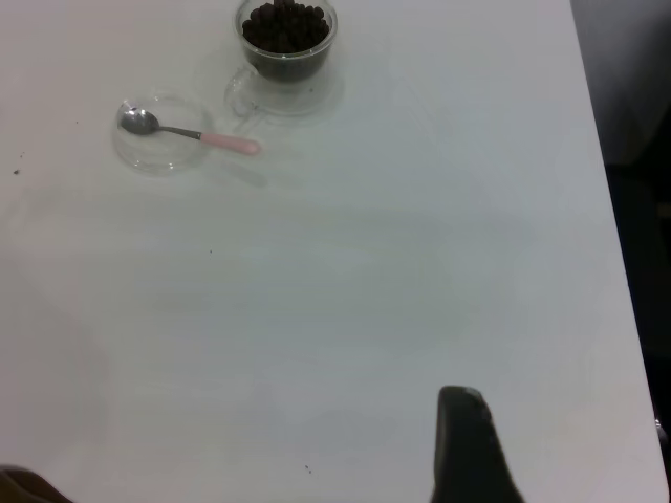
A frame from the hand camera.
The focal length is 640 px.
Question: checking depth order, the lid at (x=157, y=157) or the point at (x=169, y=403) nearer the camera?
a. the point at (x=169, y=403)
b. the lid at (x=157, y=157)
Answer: a

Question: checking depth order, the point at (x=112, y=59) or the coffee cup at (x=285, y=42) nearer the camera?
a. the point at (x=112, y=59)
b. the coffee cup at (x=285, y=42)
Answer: b

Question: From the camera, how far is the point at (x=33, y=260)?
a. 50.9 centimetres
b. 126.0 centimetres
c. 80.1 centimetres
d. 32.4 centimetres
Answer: a

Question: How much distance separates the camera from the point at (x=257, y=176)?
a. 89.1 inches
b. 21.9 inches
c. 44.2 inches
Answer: b

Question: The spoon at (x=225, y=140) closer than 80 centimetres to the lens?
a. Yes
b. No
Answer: a

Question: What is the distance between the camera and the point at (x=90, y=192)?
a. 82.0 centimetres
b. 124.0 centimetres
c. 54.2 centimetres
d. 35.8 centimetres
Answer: c

